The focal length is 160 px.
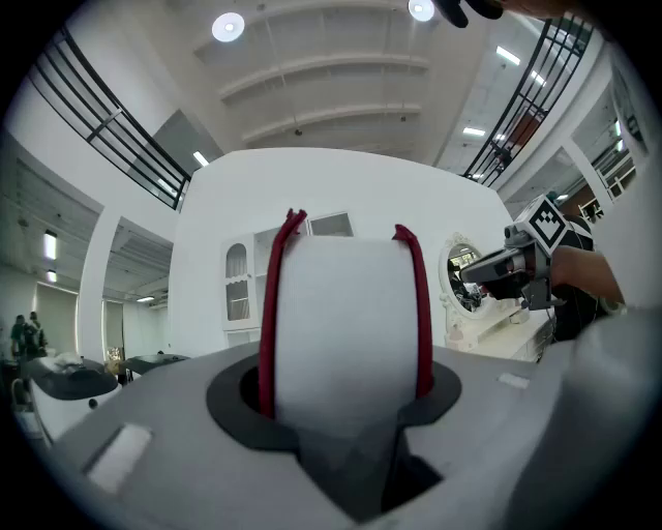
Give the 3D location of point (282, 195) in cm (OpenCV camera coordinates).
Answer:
(-48.4, -66.9, 143.5)

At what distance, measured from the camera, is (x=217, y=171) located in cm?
174.7

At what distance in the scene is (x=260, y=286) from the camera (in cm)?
98.4

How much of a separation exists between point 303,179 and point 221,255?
1.05 meters

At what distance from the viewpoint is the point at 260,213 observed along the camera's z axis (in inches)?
55.06

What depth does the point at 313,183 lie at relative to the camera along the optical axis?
1.44 meters

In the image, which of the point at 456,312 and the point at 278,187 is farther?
the point at 278,187

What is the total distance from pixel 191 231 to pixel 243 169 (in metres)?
1.00

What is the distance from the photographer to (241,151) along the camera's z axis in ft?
6.01

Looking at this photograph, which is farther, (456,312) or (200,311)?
(200,311)

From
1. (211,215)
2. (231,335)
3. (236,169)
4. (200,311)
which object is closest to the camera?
(231,335)

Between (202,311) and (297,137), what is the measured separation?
4.46 metres

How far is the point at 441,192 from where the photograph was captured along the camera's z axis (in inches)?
50.24

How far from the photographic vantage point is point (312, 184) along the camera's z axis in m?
1.43

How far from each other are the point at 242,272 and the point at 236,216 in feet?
2.60

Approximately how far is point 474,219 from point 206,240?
8.864ft

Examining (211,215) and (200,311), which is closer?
(200,311)

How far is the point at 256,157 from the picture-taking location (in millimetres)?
1710

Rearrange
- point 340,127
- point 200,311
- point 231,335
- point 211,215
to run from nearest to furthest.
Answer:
point 231,335 → point 200,311 → point 211,215 → point 340,127

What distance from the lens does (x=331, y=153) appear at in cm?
156.0

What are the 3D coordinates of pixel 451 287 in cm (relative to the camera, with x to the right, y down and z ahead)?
(92.9, 19.2, 103.2)

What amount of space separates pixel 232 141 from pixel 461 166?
692.3 centimetres

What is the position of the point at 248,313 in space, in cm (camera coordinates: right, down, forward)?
(-52.1, 31.7, 88.6)
